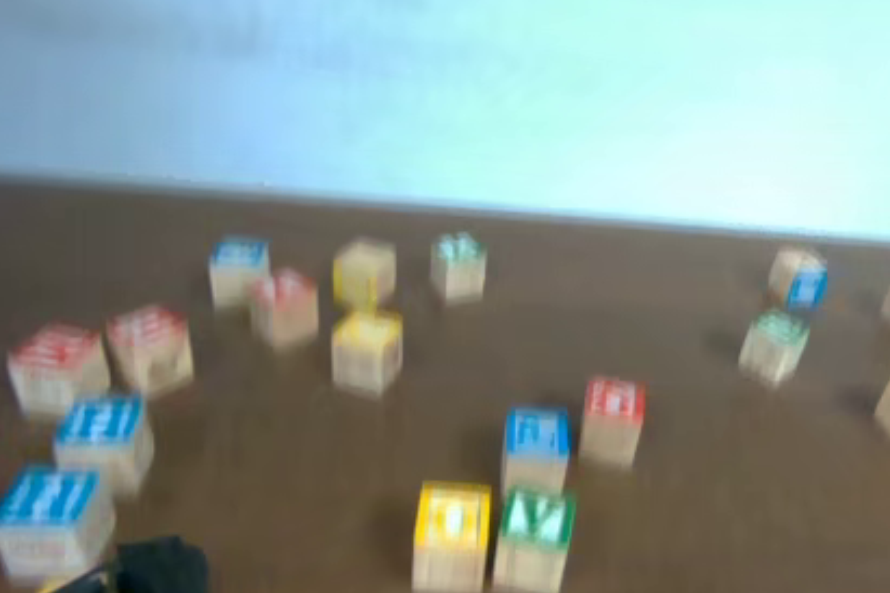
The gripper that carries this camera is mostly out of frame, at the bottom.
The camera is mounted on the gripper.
TCP lateral offset to the small cube located at (x=105, y=440):
19.4 centimeters left
lateral gap from the fingertips to the block located at (x=455, y=505):
4.0 centimeters left
